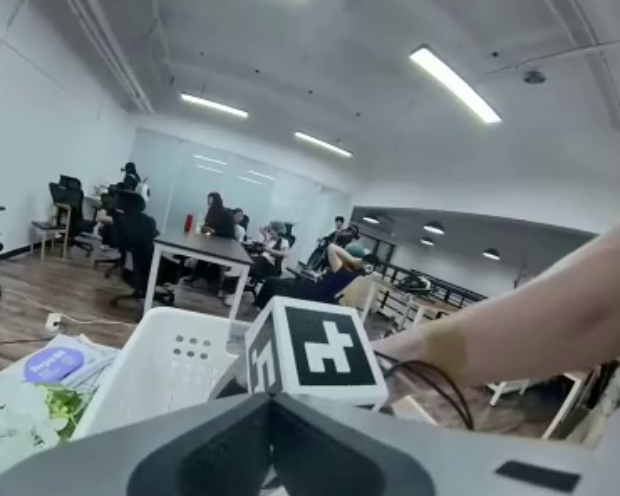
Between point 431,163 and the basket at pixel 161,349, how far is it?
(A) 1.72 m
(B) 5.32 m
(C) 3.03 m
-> B
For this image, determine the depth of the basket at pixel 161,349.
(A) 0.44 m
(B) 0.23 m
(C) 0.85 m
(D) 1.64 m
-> B
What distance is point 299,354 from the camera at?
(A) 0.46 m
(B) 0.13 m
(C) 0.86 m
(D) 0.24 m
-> B
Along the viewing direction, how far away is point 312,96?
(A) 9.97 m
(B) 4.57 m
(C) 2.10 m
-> B
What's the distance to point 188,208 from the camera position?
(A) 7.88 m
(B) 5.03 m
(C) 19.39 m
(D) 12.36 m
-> B
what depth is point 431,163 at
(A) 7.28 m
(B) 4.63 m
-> B
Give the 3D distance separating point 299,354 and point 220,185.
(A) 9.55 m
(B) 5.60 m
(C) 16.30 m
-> B
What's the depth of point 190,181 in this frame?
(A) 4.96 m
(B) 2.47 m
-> A
